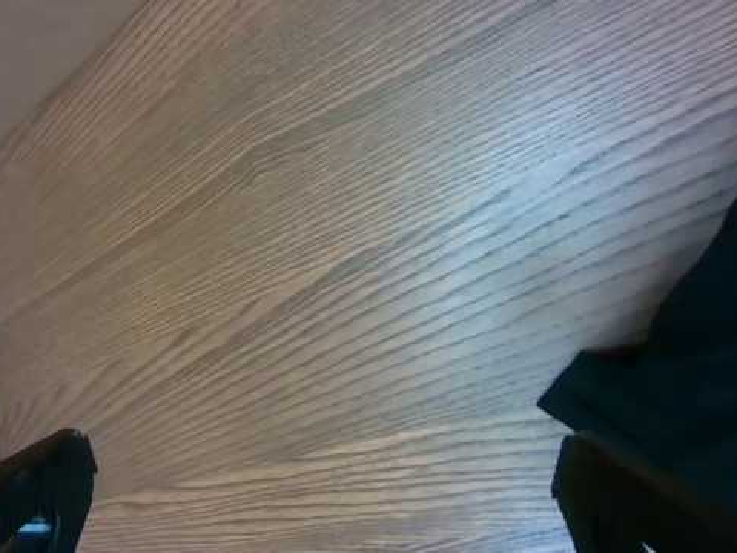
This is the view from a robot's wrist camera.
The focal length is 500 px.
* **L/R of the black garment at 727,338 w.r.t. gripper:** right
* **camera depth of the black garment at 727,338 (centimetres):** 22.6
